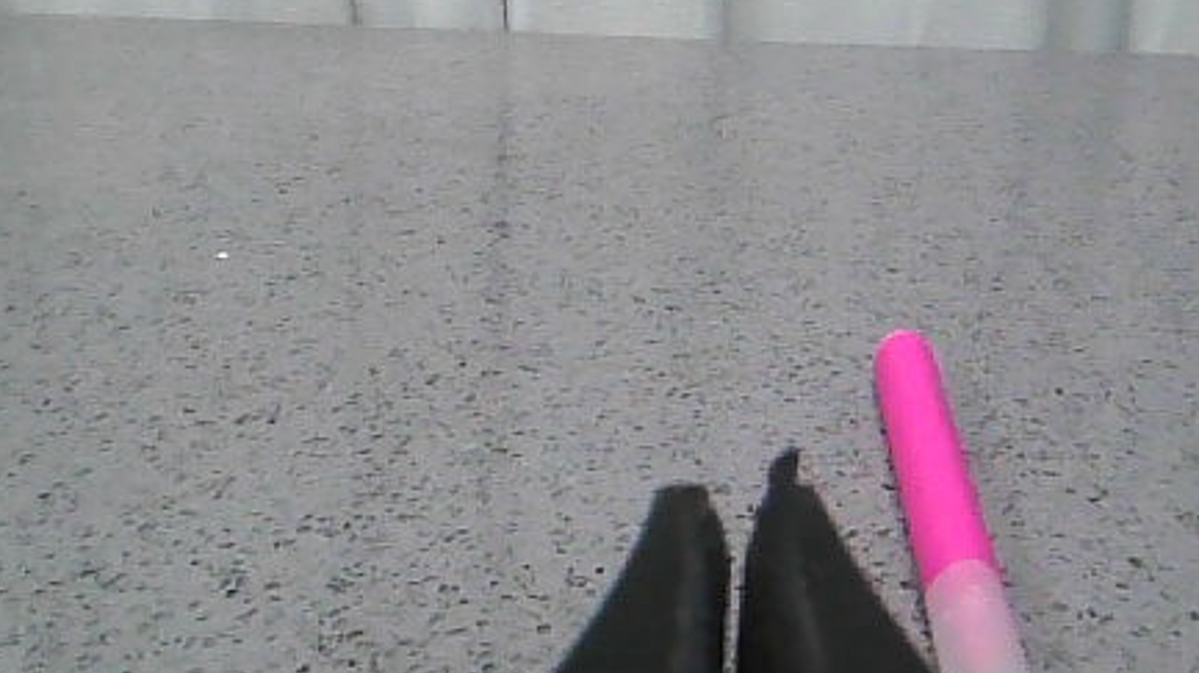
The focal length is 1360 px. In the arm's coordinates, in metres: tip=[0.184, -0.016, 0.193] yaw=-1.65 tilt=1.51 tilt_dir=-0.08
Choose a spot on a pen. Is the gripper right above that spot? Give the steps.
Pen: at (981, 663)
Where the gripper would land: below the image
Offset right in the image ≈ 0.048 m
Offset up in the image ≈ 0.091 m
Image right, in the arm's axes = (cos(yaw), sin(yaw)) = (cos(-1.65), sin(-1.65)) = (-0.079, -0.997)
Image up, in the arm's axes = (-sin(yaw), cos(yaw)) = (0.997, -0.079)
Move = offset right × image right + offset up × image up = 0.048 × (-0.079, -0.997) + 0.091 × (0.997, -0.079) = (0.087, -0.055) m
New position = tip + move = (0.184, -0.016) + (0.087, -0.055) = (0.271, -0.071) m
Distance to move = √(0.087² + (-0.055)²) = 0.103 m
Lined up (within 0.02 m)? 0.103 ≥ 0.02, so no
